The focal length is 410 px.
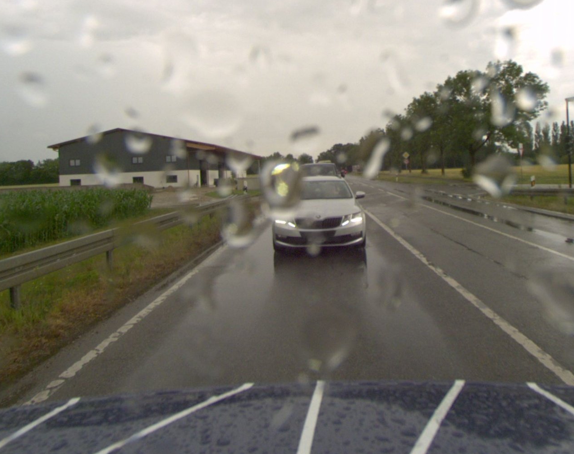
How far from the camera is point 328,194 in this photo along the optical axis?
952 centimetres

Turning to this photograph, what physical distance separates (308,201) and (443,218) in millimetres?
5618

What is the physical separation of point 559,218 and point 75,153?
3008 inches

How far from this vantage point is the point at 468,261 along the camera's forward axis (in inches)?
274

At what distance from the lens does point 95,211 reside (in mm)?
18934

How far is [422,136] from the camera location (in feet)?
185

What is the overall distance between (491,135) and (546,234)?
3944 centimetres

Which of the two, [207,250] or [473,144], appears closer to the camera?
[207,250]

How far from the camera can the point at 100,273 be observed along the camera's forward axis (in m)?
7.01

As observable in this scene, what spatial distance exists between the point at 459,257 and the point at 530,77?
41.0 meters

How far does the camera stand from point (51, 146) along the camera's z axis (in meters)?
72.1

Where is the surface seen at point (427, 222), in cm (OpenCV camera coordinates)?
(422, -16, 1194)

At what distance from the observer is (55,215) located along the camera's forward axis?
54.0 ft

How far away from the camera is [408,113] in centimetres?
5999

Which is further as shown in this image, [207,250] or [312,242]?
[207,250]

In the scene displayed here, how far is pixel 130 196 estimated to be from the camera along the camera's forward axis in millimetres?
23921

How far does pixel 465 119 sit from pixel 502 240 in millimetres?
35055

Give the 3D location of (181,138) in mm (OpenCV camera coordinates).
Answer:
(-17801, -15239, 70736)

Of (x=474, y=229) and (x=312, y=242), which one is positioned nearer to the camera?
(x=312, y=242)

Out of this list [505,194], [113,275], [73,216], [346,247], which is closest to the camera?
[113,275]

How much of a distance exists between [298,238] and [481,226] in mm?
6312

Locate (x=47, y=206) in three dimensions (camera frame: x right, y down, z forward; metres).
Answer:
(-8.92, -0.88, 16.33)

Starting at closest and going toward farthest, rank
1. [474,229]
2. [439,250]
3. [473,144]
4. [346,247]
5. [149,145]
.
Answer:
[346,247] < [439,250] < [474,229] < [473,144] < [149,145]
